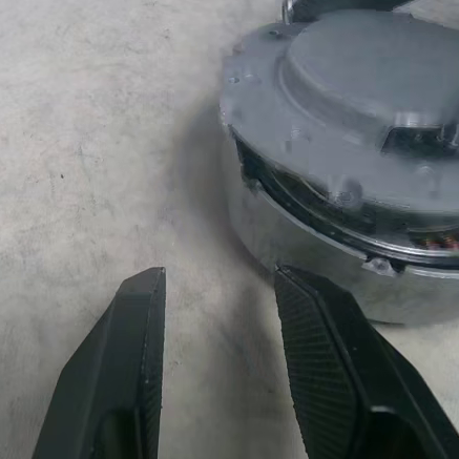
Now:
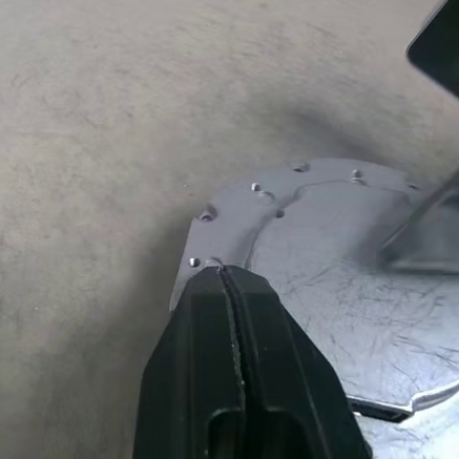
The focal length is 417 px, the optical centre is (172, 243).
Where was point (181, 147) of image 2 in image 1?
[220, 53]
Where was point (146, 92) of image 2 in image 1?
[177, 16]
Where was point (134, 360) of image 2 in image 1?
[217, 222]
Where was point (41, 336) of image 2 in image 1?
[132, 215]
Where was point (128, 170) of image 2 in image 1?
[176, 80]
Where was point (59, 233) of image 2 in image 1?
[128, 139]
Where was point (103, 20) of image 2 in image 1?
out of view
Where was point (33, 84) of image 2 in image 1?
[74, 30]
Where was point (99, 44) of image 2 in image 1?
out of view
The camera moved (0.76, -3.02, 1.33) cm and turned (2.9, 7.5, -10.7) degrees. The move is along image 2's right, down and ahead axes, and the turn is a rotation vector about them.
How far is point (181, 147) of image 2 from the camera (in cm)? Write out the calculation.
Match in image 1: (220, 53)
Lens distortion: small
With the camera's turn undone = (220, 53) rotated by (-2.9, -7.5, 10.7) degrees = (196, 87)
Shift in y = 87 − 147 = -60 px
Pixels from centre = 87 − 243 = -156 px
Depth = (focal length × move down − pixels from centre × move ahead) ÷ shift = (417 × (-3.02) − (-156) × 1.33) ÷ (-60) = (-1259.34 − (-207.48)) ÷ (-60) = -1051.86 ÷ (-60) = 17.5 cm
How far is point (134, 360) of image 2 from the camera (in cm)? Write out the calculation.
Match in image 1: (217, 222)
Lens distortion: small
With the camera's turn undone = (217, 222) rotated by (-2.9, -7.5, 10.7) degrees = (164, 247)
Shift in y = 247 − 360 = -113 px
Pixels from centre = 247 − 243 = 4 px
Depth = (focal length × move down − pixels from centre × move ahead) ÷ shift = (417 × (-3.02) − 4 × 1.33) ÷ (-113) = (-1259.34 − 5.32) ÷ (-113) = -1264.66 ÷ (-113) = 11.2 cm
